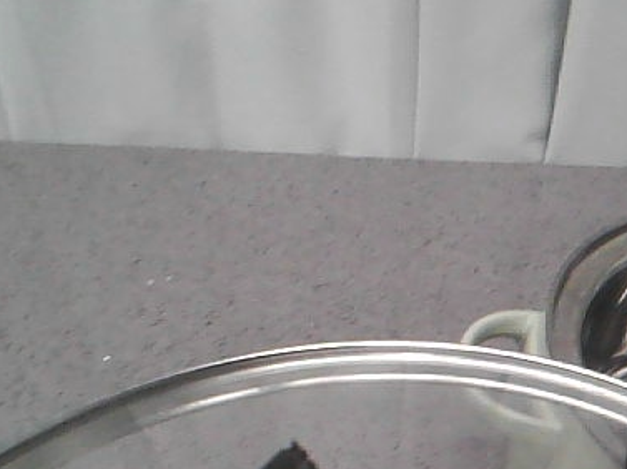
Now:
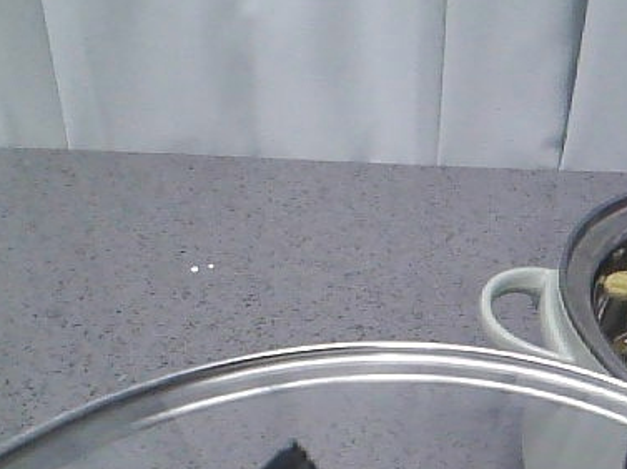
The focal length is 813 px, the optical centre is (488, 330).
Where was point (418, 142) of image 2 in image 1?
[392, 134]
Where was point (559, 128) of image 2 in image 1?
[543, 119]
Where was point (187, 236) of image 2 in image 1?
[142, 243]
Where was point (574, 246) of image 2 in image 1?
[565, 287]
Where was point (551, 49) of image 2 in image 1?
[536, 36]
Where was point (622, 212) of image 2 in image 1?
[617, 242]
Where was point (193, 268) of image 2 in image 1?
[150, 281]
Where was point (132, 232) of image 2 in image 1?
[81, 238]
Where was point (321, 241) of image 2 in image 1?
[289, 248]
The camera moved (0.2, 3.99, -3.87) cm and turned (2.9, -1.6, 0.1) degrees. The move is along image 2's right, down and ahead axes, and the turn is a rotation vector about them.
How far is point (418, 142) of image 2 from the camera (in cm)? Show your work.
Match in image 1: (392, 134)
Lens distortion: small
Without the rotation = (392, 134) rotated by (-2.9, 1.6, -0.1) degrees = (416, 178)
Shift in y = 178 - 142 = 36 px
Pixels from centre = 178 - 330 = -152 px
Depth = (focal length * move down - pixels from centre * move ahead) / shift = (813 * 3.99 - (-152) * (-3.87)) / 36 = (3243.87 - 588.24) / 36 = 2655.63 / 36 = 73.8 cm
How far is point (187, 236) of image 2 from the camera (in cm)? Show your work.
Match in image 1: (142, 243)
Lens distortion: small
Without the rotation = (142, 243) rotated by (-2.9, 1.6, -0.1) degrees = (170, 286)
Shift in y = 286 - 236 = 50 px
Pixels from centre = 286 - 330 = -44 px
Depth = (focal length * move down - pixels from centre * move ahead) / shift = (813 * 3.99 - (-44) * (-3.87)) / 50 = (3243.87 - 170.28) / 50 = 3073.59 / 50 = 61.5 cm
